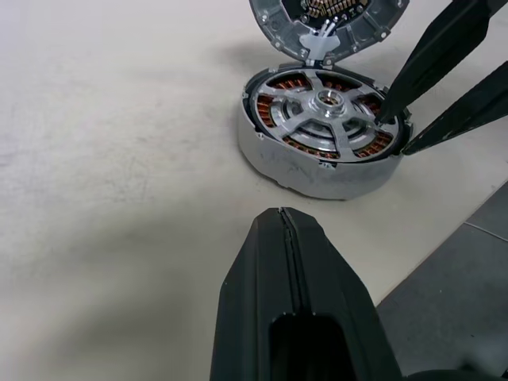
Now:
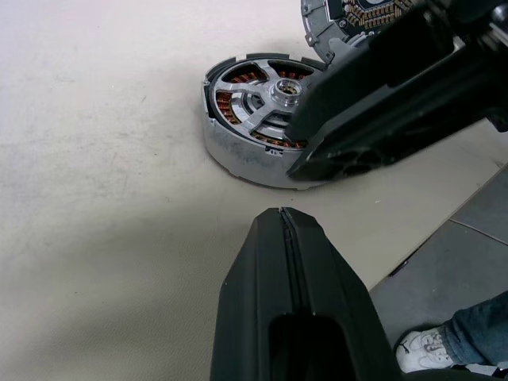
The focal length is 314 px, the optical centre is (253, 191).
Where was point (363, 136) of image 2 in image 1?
moved
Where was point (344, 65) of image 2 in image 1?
moved
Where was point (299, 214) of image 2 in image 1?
on the gripper
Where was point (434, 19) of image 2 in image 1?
out of view
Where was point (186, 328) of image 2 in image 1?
out of view
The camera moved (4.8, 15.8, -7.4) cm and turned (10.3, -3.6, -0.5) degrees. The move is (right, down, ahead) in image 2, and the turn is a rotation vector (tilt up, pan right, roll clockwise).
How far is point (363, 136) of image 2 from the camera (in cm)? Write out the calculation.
In image 1: it moved, so can't triangulate
Depth: about 9.7 cm
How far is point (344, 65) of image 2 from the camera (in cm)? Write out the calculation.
In image 1: it moved, so can't triangulate
Depth: about 11.4 cm
